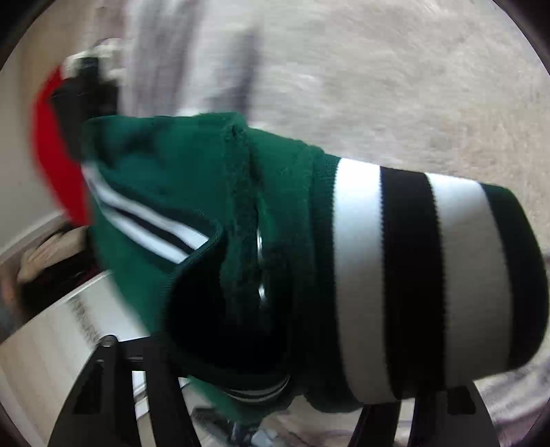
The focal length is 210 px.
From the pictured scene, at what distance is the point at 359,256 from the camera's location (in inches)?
2.04

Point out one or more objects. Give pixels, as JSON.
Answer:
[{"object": "dark green garment", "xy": [193, 191]}]

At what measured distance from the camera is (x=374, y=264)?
5.0cm

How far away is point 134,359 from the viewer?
0.220ft

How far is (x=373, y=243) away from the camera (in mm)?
51
